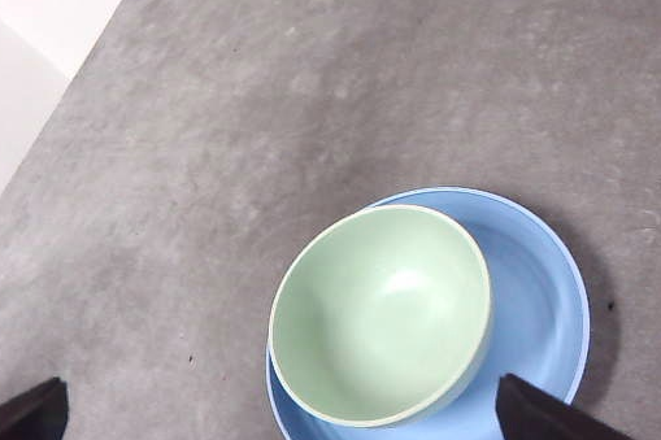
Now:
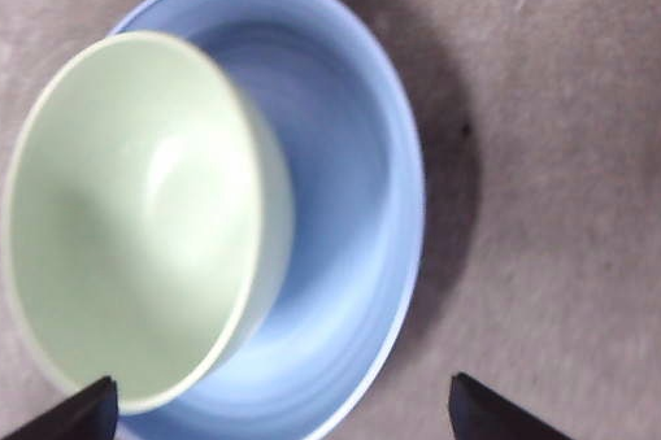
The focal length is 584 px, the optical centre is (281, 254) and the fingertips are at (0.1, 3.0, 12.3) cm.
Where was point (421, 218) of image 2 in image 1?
[586, 344]
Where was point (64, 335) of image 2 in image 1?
[298, 383]
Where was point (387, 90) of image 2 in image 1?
[562, 266]
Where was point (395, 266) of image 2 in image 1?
[561, 374]
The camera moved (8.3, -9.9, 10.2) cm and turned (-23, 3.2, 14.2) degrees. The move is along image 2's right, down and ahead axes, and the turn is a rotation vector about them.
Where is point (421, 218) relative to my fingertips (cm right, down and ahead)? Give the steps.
Match in image 1: (586, 344)
Lens distortion: small
Corrected for the turn = (586, 344) rotated by (23, -3.2, -14.2) degrees = (541, 32)
Parallax in y = 32 - 218 = -186 px
Pixels from centre = 32 - 254 = -222 px
Depth = (focal length * move down - pixels from centre * move ahead) / parallax = (584 * (-9.9) - (-222) * 10.2) / (-186) = (-5781.6 - (-2264.4)) / (-186) = -3517.2 / (-186) = 18.9 cm
Right of the camera = (x - centre x) * depth / focal length = (421 - 281) * 18.9 / 584 = 4.5 cm
Down from the camera = (y - centre y) * depth / focal length = (218 - 254) * 18.9 / 584 = -1.2 cm
From the fingertips = (right, down, depth) - fingertips = (4.5, -1.2, 18.9) - (0.1, 3.0, 12.3) = (4.4, -4.2, 6.6) cm
Between the fingers? no
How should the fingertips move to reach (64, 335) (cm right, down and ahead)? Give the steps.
Match in image 1: (298, 383)
Lens distortion: small
Corrected for the turn = (298, 383) rotated by (23, -3.2, -14.2) degrees = (267, 144)
Parallax in x = 267 - 64 = 203 px
Pixels from centre = 267 - 281 = -14 px
Depth = (focal length * move right - pixels from centre * move ahead) / parallax = (584 * 8.3 - (-14) * 10.2) / 203 = (4847.2 - (-142.8)) / 203 = 4990 / 203 = 24.6 cm
Right of the camera = (x - centre x) * depth / focal length = (64 - 281) * 24.6 / 584 = -9.1 cm
Down from the camera = (y - centre y) * depth / focal length = (335 - 254) * 24.6 / 584 = 3.4 cm
From the fingertips = (right, down, depth) - fingertips = (-9.1, 3.4, 24.6) - (0.1, 3.0, 12.3) = (-9.2, 0.4, 12.3) cm
Between the fingers? no
